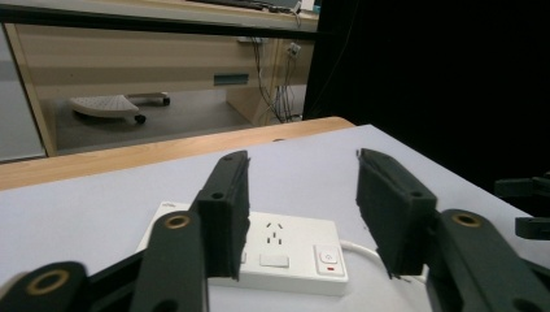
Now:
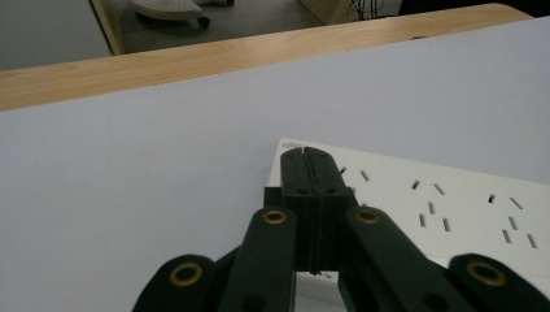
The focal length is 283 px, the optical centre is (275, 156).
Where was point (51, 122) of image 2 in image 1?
[10, 201]
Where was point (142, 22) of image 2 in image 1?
[78, 119]
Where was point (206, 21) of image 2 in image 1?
[143, 118]
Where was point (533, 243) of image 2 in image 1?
[283, 243]
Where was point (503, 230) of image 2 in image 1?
[271, 239]
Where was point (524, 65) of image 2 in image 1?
[332, 156]
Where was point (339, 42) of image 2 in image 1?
[224, 144]
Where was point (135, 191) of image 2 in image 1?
[70, 238]
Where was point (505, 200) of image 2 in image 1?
[278, 226]
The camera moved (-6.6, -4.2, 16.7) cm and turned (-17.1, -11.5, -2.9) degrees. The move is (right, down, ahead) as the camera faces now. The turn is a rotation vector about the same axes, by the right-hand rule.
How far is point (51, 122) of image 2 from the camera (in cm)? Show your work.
Same point in image 1: (10, 201)
Lens distortion: small
With the camera's turn undone = (10, 201) rotated by (17.1, 11.5, 2.9) degrees = (100, 105)
Parallax in x = 100 - 51 = 49 px
Pixels from centre = 100 - 275 = -175 px
Depth = (focal length * move right - pixels from centre * move ahead) / parallax = (283 * (-6.6) - (-175) * 16.7) / 49 = (-1867.8 - (-2922.5)) / 49 = 1054.7 / 49 = 21.5 cm
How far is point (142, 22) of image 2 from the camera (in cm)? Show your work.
Same point in image 1: (78, 119)
Lens distortion: small
With the camera's turn undone = (78, 119) rotated by (17.1, 11.5, 2.9) degrees = (144, 28)
Parallax in y = 28 - 22 = 6 px, too small to triangulate
Depth by eye: about 158.1 cm
